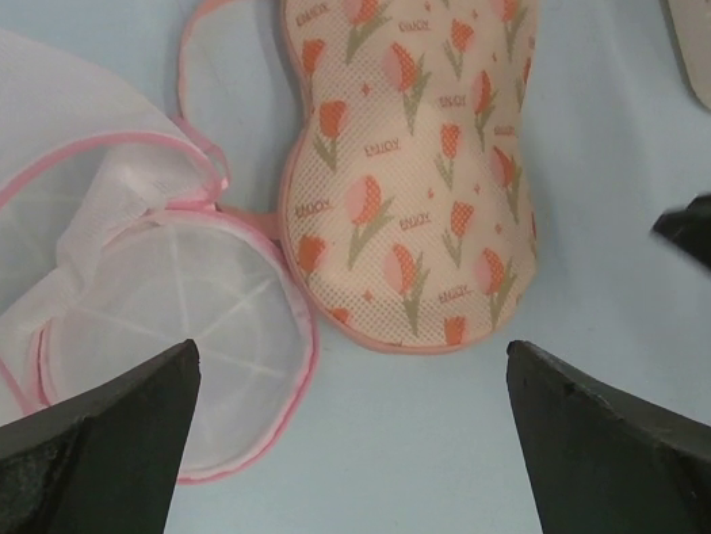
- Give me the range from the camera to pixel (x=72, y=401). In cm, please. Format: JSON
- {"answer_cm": 10.1}
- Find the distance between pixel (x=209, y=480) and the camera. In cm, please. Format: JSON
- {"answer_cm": 29.0}
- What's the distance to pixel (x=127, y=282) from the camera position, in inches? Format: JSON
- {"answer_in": 12.3}
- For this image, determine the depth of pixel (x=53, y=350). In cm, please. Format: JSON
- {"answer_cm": 28.6}
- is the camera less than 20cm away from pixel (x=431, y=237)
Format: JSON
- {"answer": false}
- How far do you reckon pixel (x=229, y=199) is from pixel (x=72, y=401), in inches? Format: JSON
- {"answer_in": 10.1}
